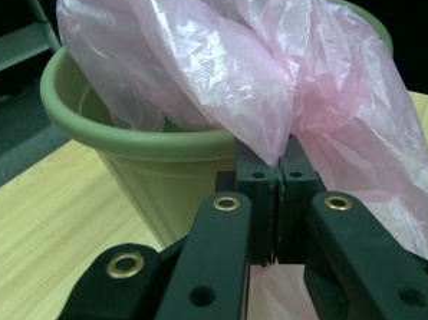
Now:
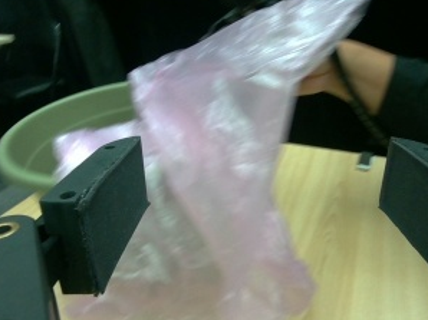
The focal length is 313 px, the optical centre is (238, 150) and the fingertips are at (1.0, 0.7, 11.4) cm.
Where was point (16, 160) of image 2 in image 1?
[63, 101]
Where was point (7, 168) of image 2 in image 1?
[57, 109]
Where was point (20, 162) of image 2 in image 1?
[69, 105]
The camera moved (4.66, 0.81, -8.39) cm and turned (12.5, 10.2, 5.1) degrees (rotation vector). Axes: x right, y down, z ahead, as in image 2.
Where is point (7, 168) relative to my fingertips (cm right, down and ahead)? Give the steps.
Match in image 1: (57, 109)
Lens distortion: small
Corrected for the turn = (57, 109) rotated by (-12.5, -10.2, -5.1) degrees = (-27, 198)
Shift in x = -27 - 7 = -34 px
Pixels from centre = -27 - 238 = -265 px
Depth = (focal length * move right - pixels from centre * move ahead) / shift = (313 * 4.66 - (-265) * (-8.39)) / (-34) = (1458.58 - 2223.35) / (-34) = -764.77 / (-34) = 22.5 cm
Right of the camera ~ -16.8 cm
Down from the camera ~ 1.3 cm
From the fingertips = (right, down, depth) - fingertips = (-16.8, 1.3, 22.5) - (1.0, 0.7, 11.4) = (-17.8, 0.6, 11.1) cm
Between the fingers? no
